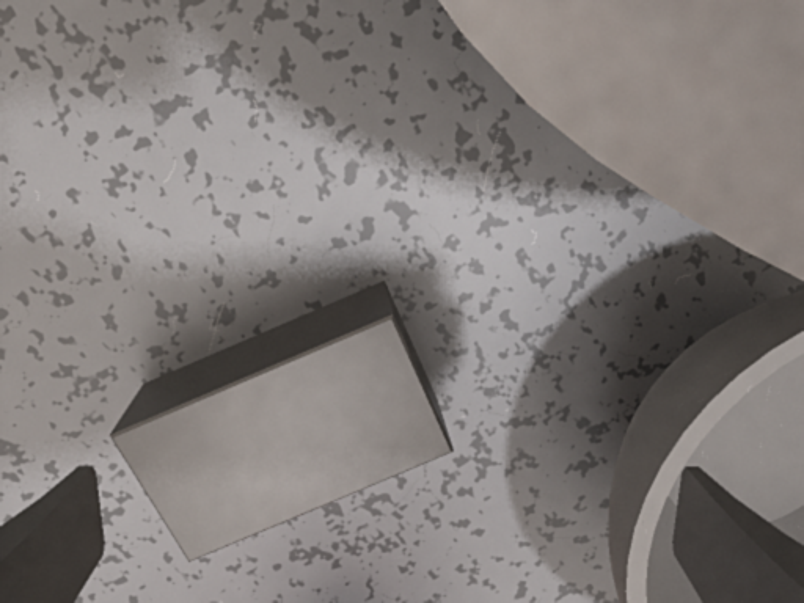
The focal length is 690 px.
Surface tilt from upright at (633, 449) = 16 degrees
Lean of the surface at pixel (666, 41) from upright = 1 degree
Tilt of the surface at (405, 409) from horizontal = 0 degrees
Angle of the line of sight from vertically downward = 18 degrees
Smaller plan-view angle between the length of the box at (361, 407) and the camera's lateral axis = 23 degrees
